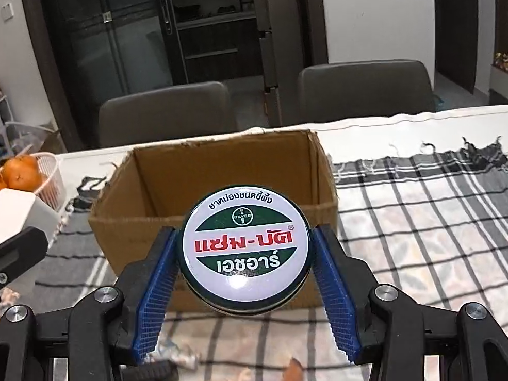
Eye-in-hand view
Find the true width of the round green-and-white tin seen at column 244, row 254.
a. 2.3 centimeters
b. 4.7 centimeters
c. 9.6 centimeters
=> b. 4.7 centimeters
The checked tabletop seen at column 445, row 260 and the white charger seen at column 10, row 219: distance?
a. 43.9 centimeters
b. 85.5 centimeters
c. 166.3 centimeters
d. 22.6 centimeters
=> a. 43.9 centimeters
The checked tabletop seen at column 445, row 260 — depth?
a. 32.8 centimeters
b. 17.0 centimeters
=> a. 32.8 centimeters
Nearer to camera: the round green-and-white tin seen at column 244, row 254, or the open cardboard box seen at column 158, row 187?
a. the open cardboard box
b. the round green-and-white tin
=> b. the round green-and-white tin
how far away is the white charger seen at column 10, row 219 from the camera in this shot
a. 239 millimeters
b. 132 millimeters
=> b. 132 millimeters
